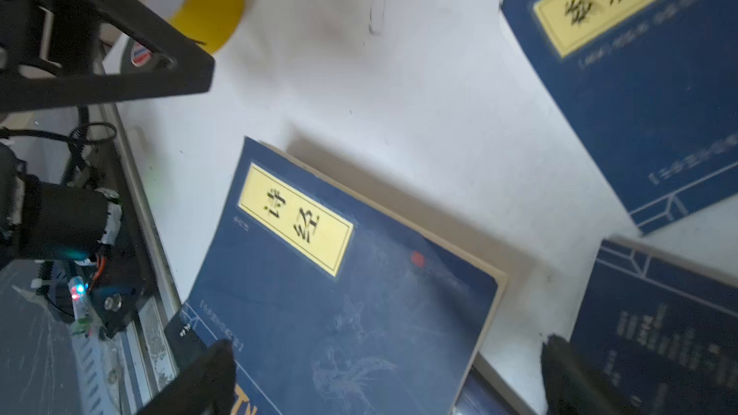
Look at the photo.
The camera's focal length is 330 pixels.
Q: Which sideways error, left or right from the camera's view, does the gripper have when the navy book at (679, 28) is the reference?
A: Left.
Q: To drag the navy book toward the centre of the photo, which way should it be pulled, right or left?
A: Left.
